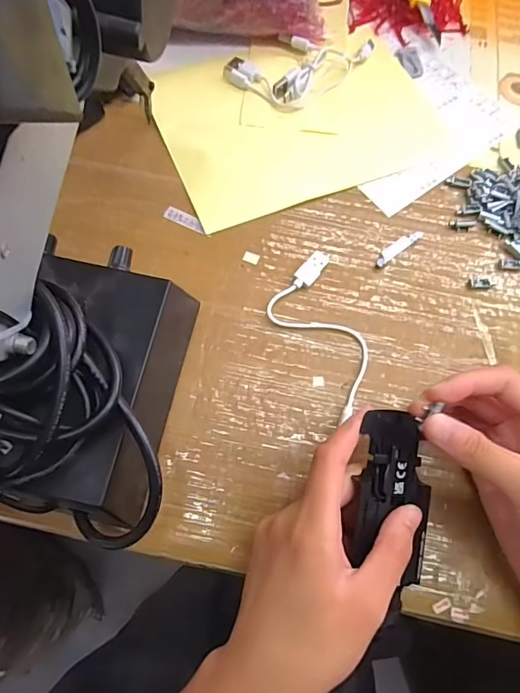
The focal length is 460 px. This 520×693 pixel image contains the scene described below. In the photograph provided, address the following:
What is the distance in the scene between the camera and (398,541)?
22.5cm

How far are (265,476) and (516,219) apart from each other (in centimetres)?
25.9

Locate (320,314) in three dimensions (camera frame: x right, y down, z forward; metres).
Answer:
(0.040, -0.022, 0.312)

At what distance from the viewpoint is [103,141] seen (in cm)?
35.9

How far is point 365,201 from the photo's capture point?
34.8 cm

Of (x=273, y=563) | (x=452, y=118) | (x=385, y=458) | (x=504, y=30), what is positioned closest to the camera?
(x=273, y=563)

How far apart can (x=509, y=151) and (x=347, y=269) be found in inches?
6.93

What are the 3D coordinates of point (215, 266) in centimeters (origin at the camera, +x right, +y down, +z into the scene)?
(-3.1, -5.5, 32.1)

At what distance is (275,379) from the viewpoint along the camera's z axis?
29.3cm

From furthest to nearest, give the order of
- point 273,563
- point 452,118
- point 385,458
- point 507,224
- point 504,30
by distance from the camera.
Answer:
point 504,30 → point 452,118 → point 507,224 → point 385,458 → point 273,563

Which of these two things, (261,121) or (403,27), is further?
(403,27)

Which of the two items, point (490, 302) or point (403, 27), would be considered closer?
point (490, 302)

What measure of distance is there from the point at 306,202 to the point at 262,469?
19.6 centimetres

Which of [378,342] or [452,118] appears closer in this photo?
[378,342]

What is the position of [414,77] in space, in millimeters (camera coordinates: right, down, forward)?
(132, -230, 395)

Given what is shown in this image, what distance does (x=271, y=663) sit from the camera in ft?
0.662

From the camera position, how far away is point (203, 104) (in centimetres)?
37.3

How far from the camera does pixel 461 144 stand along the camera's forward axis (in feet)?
1.221

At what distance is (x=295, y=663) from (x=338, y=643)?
0.067 ft

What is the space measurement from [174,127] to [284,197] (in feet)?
0.347

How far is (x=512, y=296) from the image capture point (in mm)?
324

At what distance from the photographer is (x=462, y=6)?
43.1 cm

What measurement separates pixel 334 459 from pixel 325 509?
25 mm
